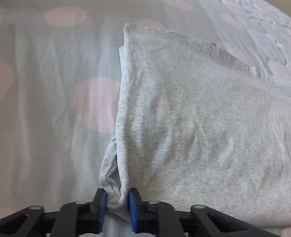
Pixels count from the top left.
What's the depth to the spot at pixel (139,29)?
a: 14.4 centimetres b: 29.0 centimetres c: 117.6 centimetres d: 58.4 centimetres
b

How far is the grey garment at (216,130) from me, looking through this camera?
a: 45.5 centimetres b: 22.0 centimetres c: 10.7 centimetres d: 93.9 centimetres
b

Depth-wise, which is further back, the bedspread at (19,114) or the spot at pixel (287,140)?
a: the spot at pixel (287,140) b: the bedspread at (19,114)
a

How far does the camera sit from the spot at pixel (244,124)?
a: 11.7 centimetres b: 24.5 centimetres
b

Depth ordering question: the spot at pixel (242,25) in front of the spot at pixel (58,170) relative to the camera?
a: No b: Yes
a

